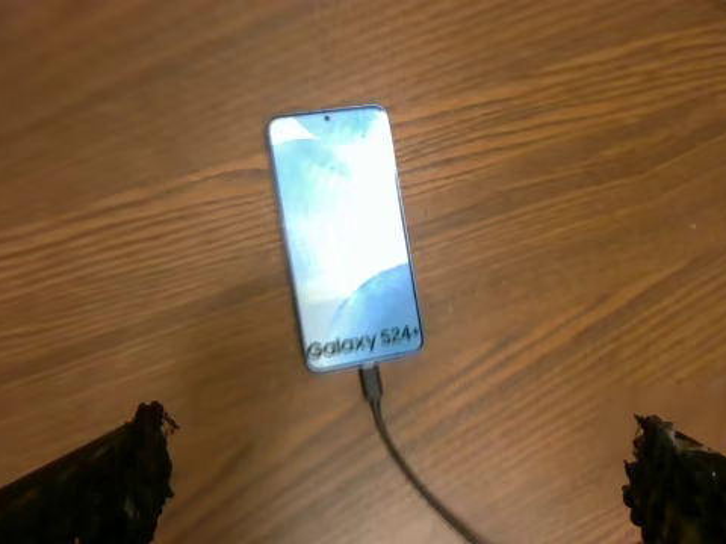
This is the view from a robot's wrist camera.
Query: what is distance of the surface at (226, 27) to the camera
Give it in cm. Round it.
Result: 31 cm
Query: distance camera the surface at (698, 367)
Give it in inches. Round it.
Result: 13 in
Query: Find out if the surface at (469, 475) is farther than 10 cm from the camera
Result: yes
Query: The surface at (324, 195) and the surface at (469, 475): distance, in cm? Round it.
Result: 21 cm
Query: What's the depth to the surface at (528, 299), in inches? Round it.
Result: 13 in
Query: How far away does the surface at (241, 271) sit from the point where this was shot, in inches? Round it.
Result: 12 in
